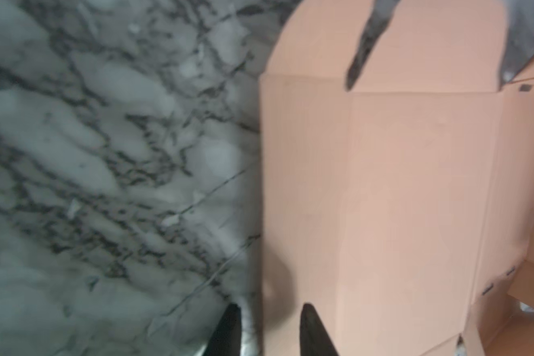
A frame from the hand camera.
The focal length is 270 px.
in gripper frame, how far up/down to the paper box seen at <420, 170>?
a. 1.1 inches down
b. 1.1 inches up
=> b. 1.1 inches up
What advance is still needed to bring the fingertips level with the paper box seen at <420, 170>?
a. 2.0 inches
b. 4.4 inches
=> a. 2.0 inches
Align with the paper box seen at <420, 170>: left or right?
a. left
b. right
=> b. right
